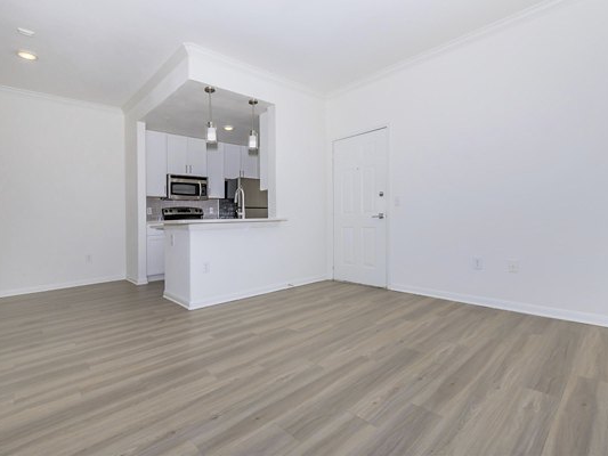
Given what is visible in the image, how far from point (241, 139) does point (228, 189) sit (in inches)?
40.6

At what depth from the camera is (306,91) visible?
4608 mm

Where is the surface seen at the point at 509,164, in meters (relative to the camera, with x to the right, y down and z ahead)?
(2.05, -0.63, 3.06)

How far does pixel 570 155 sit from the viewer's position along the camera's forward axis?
2710mm

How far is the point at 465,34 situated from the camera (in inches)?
128

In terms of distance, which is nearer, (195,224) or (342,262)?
(195,224)

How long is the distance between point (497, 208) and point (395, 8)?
216cm

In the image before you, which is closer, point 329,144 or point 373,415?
point 373,415

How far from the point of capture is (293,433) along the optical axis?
1430mm

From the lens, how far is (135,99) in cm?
481

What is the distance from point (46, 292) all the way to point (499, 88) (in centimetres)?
617

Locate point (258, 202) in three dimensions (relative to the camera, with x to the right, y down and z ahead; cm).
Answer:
(-87, -50, 618)

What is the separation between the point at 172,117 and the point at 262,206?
7.13ft

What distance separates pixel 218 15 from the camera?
9.68 feet

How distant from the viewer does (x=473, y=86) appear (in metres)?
3.30

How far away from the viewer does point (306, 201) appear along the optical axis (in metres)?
4.68

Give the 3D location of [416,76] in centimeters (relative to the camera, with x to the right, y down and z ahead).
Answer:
(137, -183, 377)

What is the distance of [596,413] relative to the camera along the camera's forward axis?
149cm

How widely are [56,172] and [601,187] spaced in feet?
21.4

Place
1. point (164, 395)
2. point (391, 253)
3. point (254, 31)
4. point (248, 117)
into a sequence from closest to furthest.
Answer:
point (164, 395) → point (254, 31) → point (391, 253) → point (248, 117)

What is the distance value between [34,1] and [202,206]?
3966mm

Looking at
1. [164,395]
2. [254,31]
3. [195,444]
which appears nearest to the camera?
[195,444]

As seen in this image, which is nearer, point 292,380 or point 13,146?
point 292,380
